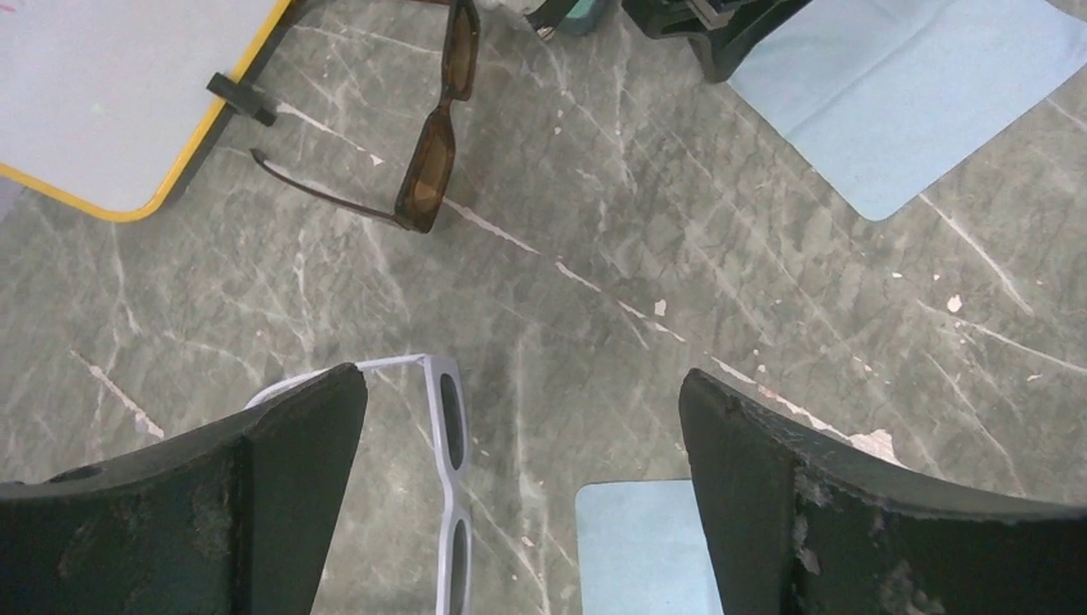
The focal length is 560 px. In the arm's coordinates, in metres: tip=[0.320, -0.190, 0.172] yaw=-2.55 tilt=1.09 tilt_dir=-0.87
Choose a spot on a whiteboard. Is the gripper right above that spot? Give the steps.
Whiteboard: pixel (116, 90)
Going straight down, the gripper lands at: (590, 399)
Gap right in the image ≈ -0.275 m
Gap up in the image ≈ 0.177 m
Image right, in the arm's axes = (cos(yaw), sin(yaw)) = (cos(-2.55), sin(-2.55)) = (-0.830, -0.558)
Image up, in the arm's axes = (-sin(yaw), cos(yaw)) = (0.558, -0.830)
Move = gap right · image right + gap up · image up = -0.275 · (-0.830, -0.558) + 0.177 · (0.558, -0.830) = (0.327, 0.007) m
Target = tip + move = (0.320, -0.190) + (0.327, 0.007) = (0.647, -0.183) m
Distance to move = √(0.327² + 0.007²) = 0.327 m
Lined up (within 0.02 m)? 0.327 ≥ 0.02, so no
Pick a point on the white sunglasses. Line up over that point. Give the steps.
White sunglasses: pixel (449, 513)
Going straight down, the gripper lands at: (590, 399)
Gap right in the image ≈ -0.066 m
Gap up in the image ≈ -0.057 m
Image right, in the arm's axes = (cos(yaw), sin(yaw)) = (cos(-2.55), sin(-2.55)) = (-0.830, -0.558)
Image up, in the arm's axes = (-sin(yaw), cos(yaw)) = (0.558, -0.830)
Move = gap right · image right + gap up · image up = -0.066 · (-0.830, -0.558) + (-0.057) · (0.558, -0.830) = (0.023, 0.084) m
Target = tip + move = (0.320, -0.190) + (0.023, 0.084) = (0.343, -0.106) m
Distance to move = √(0.023² + 0.084²) = 0.087 m
Lined up to begin with (within 0.02 m)? 0.087 ≥ 0.02, so no
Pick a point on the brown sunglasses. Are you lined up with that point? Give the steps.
Brown sunglasses: pixel (433, 154)
Going straight down, the gripper lands at: (590, 399)
Gap right in the image ≈ -0.084 m
Gap up in the image ≈ 0.135 m
Image right, in the arm's axes = (cos(yaw), sin(yaw)) = (cos(-2.55), sin(-2.55)) = (-0.830, -0.558)
Image up, in the arm's axes = (-sin(yaw), cos(yaw)) = (0.558, -0.830)
Move = gap right · image right + gap up · image up = -0.084 · (-0.830, -0.558) + 0.135 · (0.558, -0.830) = (0.145, -0.065) m
Target = tip + move = (0.320, -0.190) + (0.145, -0.065) = (0.465, -0.255) m
Distance to move = √(0.145² + (-0.065)²) = 0.159 m
Lined up (within 0.02 m)? 0.159 ≥ 0.02, so no
